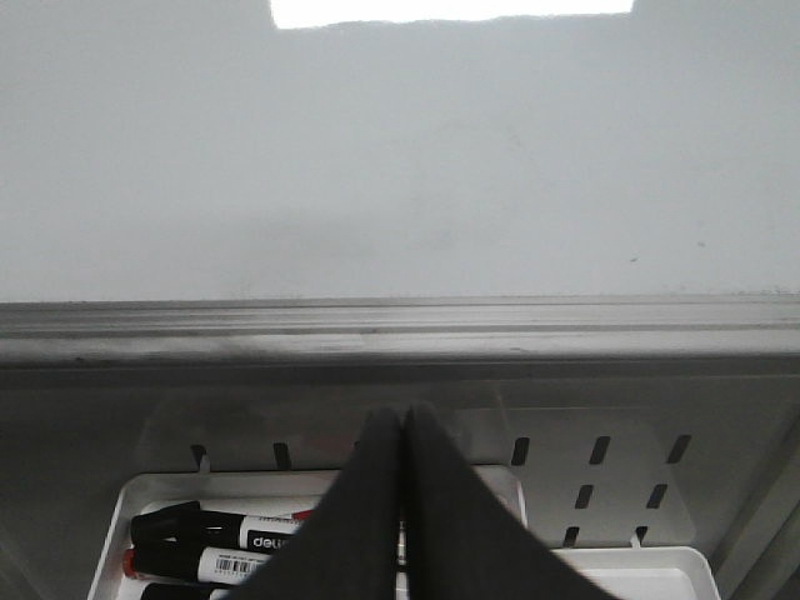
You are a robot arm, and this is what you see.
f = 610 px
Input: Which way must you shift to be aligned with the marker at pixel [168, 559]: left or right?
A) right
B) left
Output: B)
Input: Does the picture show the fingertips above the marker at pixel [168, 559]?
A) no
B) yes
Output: B)
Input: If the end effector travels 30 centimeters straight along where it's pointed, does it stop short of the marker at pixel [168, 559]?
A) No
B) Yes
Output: A)
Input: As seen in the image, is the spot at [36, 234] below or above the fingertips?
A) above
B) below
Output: A)
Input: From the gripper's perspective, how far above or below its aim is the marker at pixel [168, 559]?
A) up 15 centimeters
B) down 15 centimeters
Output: B)
